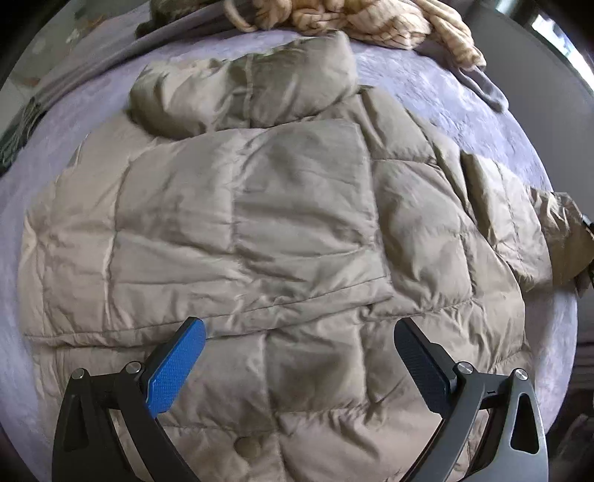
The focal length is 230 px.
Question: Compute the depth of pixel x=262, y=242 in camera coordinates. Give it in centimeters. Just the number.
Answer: 13.2

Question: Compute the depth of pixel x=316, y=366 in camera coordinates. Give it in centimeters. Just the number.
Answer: 10.6

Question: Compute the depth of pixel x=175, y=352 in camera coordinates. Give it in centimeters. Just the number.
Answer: 7.5

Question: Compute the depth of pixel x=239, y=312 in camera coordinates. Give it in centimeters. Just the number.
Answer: 11.6

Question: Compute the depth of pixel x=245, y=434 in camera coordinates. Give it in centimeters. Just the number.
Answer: 9.0

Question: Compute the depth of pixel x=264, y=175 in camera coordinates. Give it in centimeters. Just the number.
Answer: 14.7

